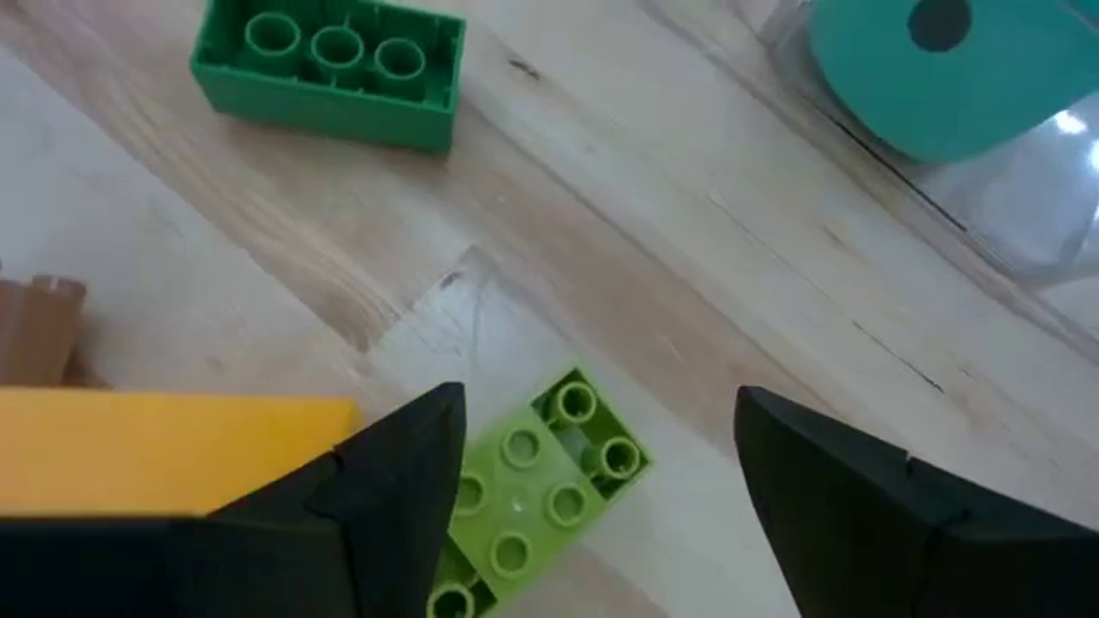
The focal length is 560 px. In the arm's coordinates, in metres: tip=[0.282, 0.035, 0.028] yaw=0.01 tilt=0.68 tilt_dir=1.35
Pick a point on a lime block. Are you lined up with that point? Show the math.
Lime block: at (524, 498)
Where the gripper would land, going straight down: (575, 419)
Offset right in the image: about -0.012 m
Offset up in the image: about -0.018 m
Image right, in the arm's axes = (cos(yaw), sin(yaw)) = (cos(0.01), sin(0.01)) = (1.000, 0.010)
Image up, in the arm's axes = (-sin(yaw), cos(yaw)) = (-0.010, 1.000)
Move = offset right * image right + offset up * image up = -0.012 * (1.000, 0.010) + (-0.018) * (-0.010, 1.000) = (-0.012, -0.018) m
Target = tip + move = (0.282, 0.035) + (-0.012, -0.018) = (0.270, 0.017) m
Length of the move = sqrt((-0.012)^2 + (-0.018)^2) = 0.022 m
Lined up (within 0.02 m)? 0.022 >= 0.02, so no
